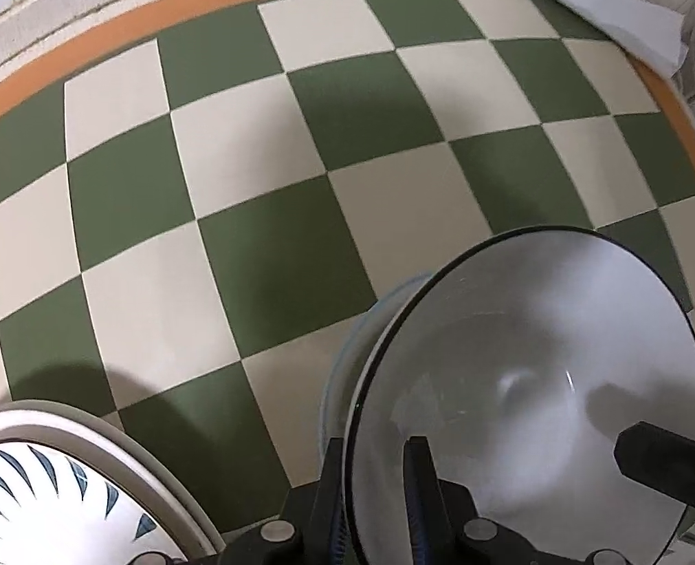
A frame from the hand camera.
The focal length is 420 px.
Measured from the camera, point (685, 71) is 31.9 cm away.
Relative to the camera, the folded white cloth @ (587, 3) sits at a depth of 26.9 cm.
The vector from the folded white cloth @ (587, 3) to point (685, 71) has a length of 17.4 cm.
